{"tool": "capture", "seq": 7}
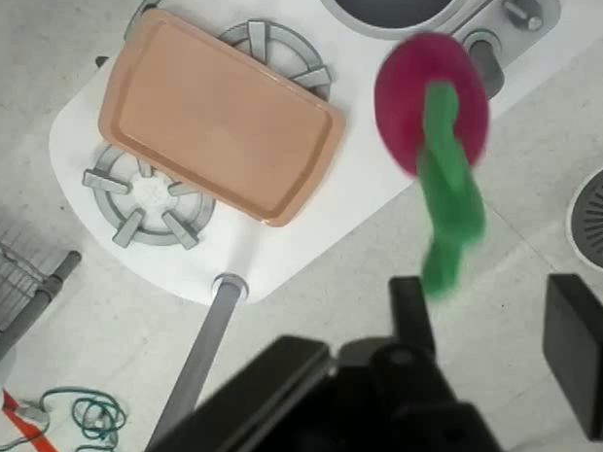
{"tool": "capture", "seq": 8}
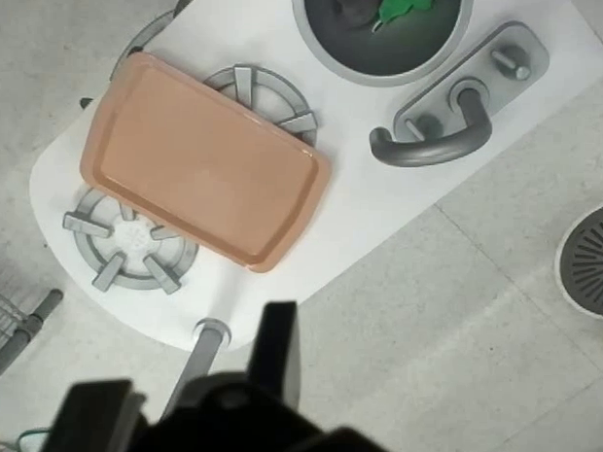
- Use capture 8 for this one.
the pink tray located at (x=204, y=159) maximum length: 23 centimeters
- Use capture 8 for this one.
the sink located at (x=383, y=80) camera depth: 67 centimeters
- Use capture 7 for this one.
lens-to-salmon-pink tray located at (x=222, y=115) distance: 70 centimeters
